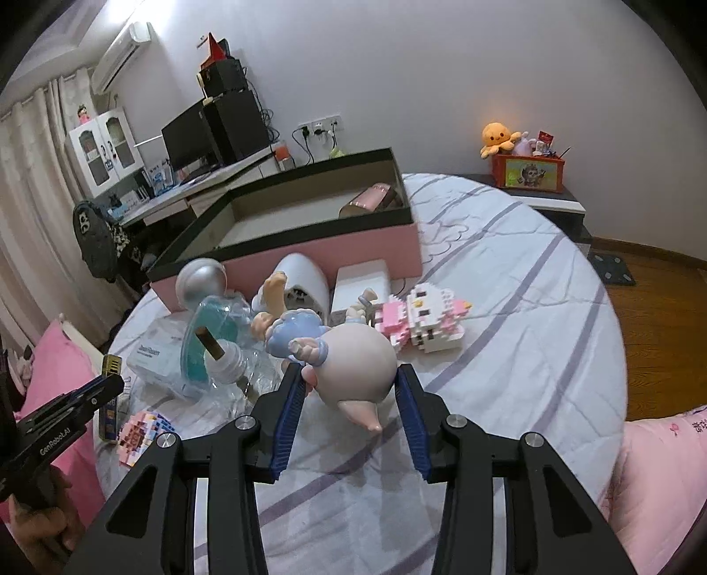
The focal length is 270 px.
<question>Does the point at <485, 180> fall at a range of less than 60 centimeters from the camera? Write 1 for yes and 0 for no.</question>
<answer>0</answer>
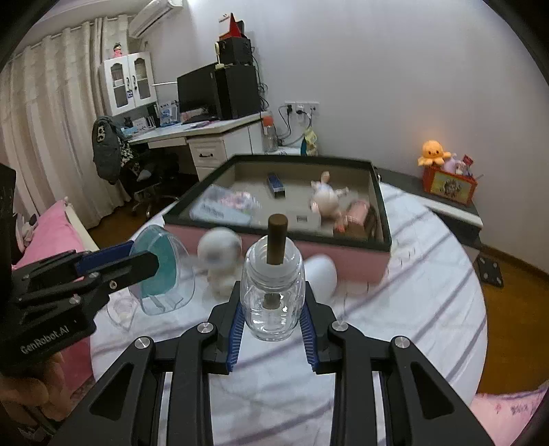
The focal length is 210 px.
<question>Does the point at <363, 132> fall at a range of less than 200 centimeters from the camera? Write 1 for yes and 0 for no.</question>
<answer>1</answer>
